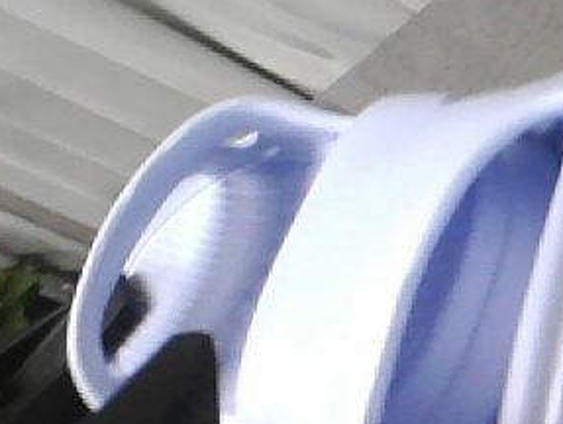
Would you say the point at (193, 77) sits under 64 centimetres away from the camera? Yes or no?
no
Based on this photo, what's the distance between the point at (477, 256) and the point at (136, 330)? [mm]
approx 232 millimetres
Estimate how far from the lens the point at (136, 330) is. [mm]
It's 357 millimetres away.
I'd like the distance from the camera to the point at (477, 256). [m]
Depth: 0.142 metres.
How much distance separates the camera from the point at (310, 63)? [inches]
The point at (310, 63) sits about 39.0 inches away.
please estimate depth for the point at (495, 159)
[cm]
Somewhere near 13.9 centimetres.
